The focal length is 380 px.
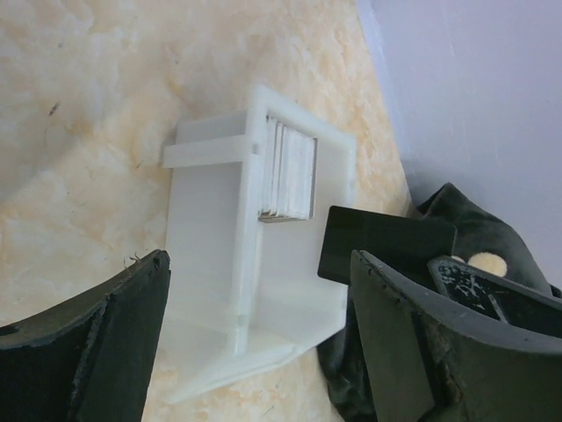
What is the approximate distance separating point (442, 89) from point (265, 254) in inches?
14.30

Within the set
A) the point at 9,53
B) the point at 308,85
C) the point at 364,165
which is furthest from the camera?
the point at 364,165

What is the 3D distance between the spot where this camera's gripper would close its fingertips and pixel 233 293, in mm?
47

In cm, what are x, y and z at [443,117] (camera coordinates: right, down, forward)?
(22.9, -13.2, 54.7)

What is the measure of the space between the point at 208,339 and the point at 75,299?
112 mm

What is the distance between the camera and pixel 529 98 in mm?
475

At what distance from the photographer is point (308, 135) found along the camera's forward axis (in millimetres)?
246

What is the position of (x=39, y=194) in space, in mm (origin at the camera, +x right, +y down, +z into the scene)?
(-122, -8, 183)

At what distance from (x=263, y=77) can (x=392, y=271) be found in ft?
0.813

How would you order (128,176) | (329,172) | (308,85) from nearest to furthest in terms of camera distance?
(128,176)
(329,172)
(308,85)

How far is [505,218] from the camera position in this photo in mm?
614

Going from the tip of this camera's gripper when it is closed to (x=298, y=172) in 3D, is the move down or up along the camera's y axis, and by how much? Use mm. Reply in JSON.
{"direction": "up", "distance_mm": 43}

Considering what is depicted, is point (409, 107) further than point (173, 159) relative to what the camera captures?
Yes

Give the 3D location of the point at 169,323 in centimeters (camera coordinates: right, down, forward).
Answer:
(-6.8, 6.7, 22.4)

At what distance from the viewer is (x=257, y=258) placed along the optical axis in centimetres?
32.2

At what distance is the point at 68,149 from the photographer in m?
0.195

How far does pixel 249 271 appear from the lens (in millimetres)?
196

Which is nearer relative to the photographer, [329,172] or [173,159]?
[173,159]

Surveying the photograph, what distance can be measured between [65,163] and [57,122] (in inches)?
0.85

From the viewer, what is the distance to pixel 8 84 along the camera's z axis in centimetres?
17.2

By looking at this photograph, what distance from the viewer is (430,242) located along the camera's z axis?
0.241 metres

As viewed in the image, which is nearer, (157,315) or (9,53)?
(157,315)

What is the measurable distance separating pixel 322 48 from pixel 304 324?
285 millimetres

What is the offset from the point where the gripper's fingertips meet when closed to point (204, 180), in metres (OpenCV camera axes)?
(-0.037, -0.037, 0.076)

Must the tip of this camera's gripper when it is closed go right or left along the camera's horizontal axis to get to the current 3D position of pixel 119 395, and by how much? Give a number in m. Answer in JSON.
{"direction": "left", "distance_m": 0.033}

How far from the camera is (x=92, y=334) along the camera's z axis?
8.0cm

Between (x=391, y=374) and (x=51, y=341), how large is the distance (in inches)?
3.33
